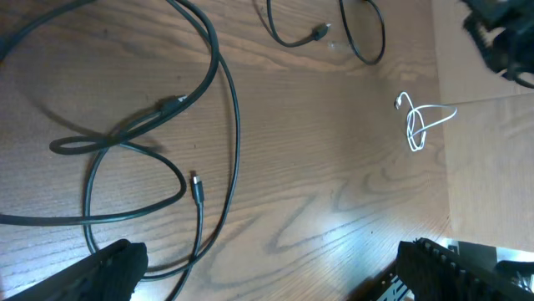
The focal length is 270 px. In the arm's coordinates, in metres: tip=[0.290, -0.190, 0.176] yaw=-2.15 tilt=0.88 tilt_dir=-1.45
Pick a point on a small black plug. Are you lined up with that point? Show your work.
Small black plug: at (319, 32)
Spot straight below the gripper: (119, 200)
Gap right in the picture ≈ 0.259 m
Gap up in the picture ≈ 0.235 m
Picture right, in the arm's axes = (cos(yaw), sin(yaw)) = (cos(-2.15), sin(-2.15)) = (-0.547, -0.837)
Picture up, in the arm's axes = (-sin(yaw), cos(yaw)) = (0.837, -0.547)
Move = gap right × picture right + gap up × picture up = 0.259 × (-0.547, -0.837) + 0.235 × (0.837, -0.547) = (0.055, -0.345) m
Target = tip + move = (0.290, -0.190) + (0.055, -0.345) = (0.345, -0.535) m
Length of the move = √(0.055² + (-0.345)²) = 0.349 m
Lined up (within 0.02 m)? 0.349 ≥ 0.02, so no
